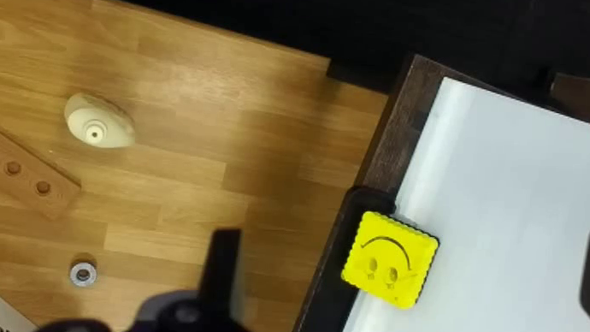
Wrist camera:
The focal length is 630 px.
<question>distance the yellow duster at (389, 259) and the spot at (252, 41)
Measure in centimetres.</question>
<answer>27.0</answer>
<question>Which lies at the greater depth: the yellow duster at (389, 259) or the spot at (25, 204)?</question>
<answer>spot at (25, 204)</answer>
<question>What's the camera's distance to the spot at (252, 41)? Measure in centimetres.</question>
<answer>58.8</answer>
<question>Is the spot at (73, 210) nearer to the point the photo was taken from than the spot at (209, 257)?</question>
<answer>no</answer>
